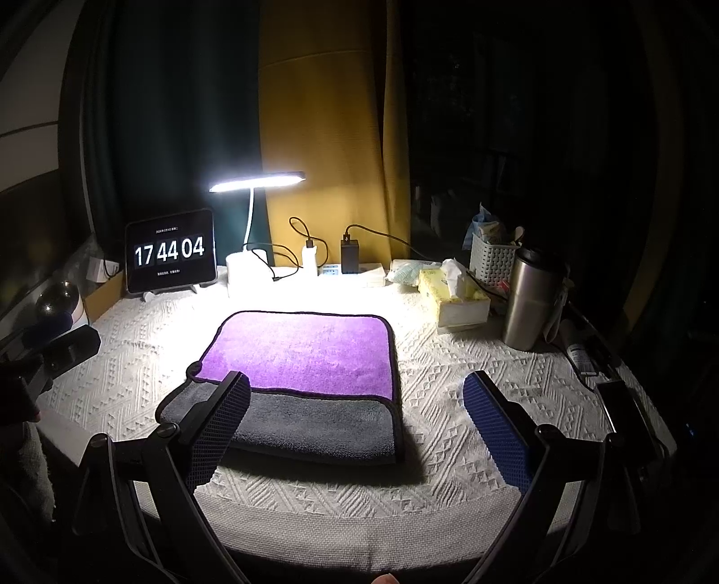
Depth estimate for the tissue box at [445, 298], please. Give it in centimeters. A rough figure will do.
Around 42 cm
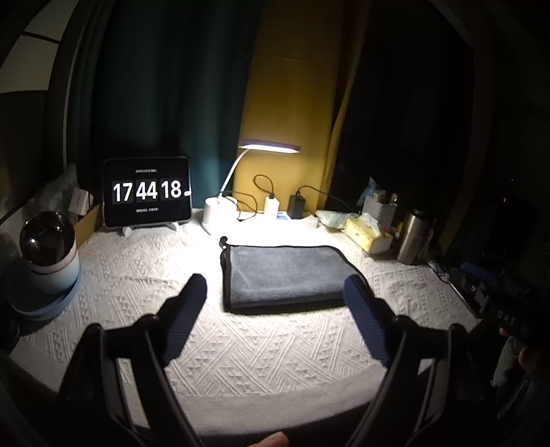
Depth estimate for the white patterned tablecloth at [138, 275], please. Give it in centimeters. A rough figure will do.
Around 33 cm
